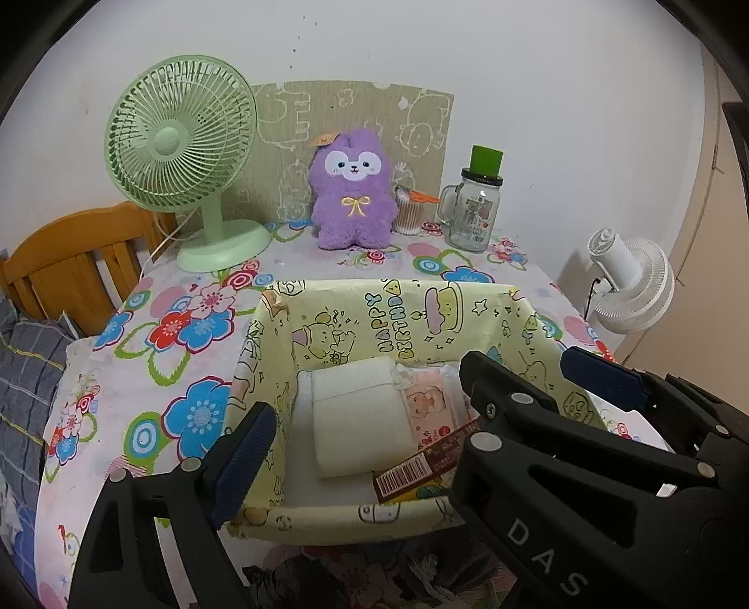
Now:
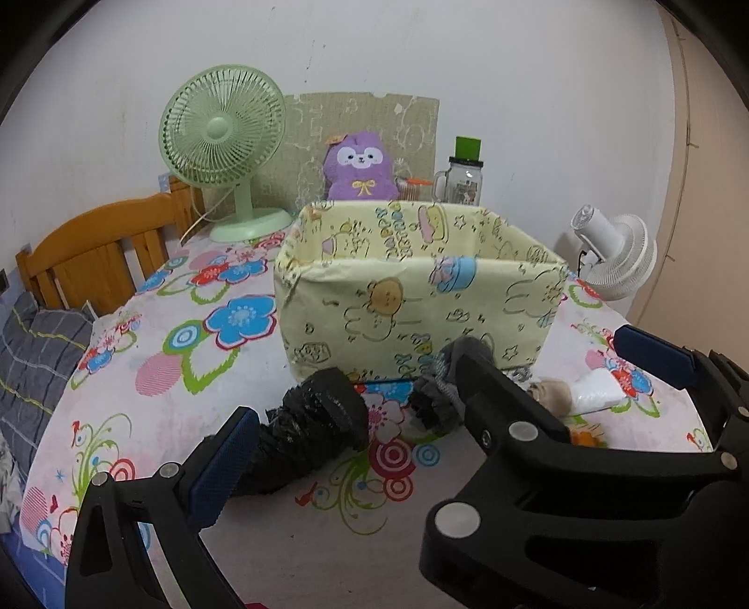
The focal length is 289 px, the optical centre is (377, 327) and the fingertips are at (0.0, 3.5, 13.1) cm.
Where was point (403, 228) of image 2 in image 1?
[403, 317]
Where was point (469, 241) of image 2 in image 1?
[488, 327]
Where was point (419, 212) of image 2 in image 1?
[426, 297]
